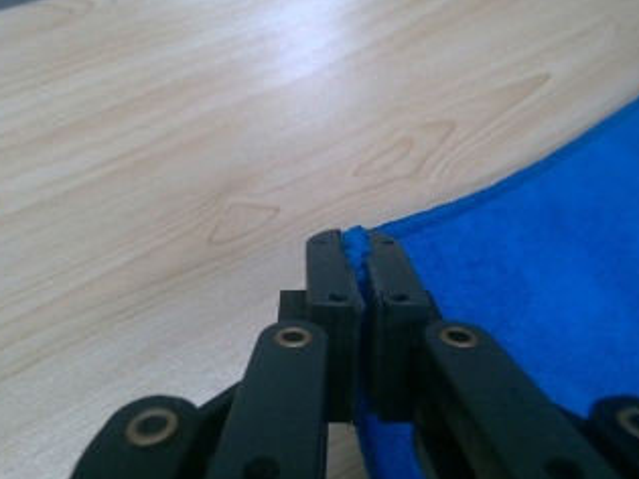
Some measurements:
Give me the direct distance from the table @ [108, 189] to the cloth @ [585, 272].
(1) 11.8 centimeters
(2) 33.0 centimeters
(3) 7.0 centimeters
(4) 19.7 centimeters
4
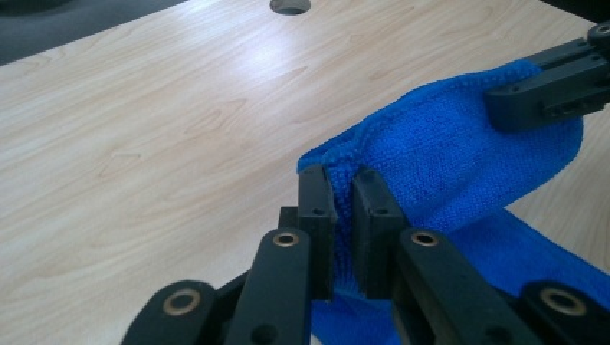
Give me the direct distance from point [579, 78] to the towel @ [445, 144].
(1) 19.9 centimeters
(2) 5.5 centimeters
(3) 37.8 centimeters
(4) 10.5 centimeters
2
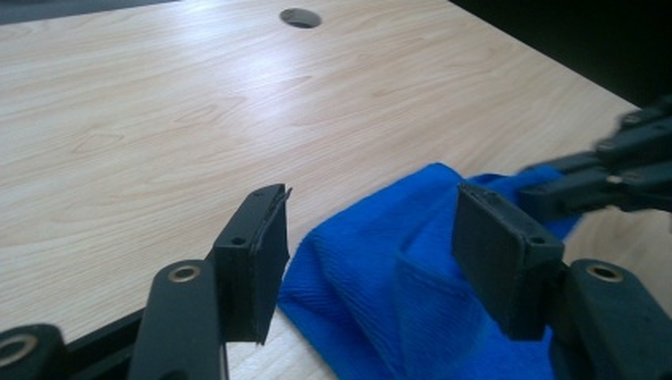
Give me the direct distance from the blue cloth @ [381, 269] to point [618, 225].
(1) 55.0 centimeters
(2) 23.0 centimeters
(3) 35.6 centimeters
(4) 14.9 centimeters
2
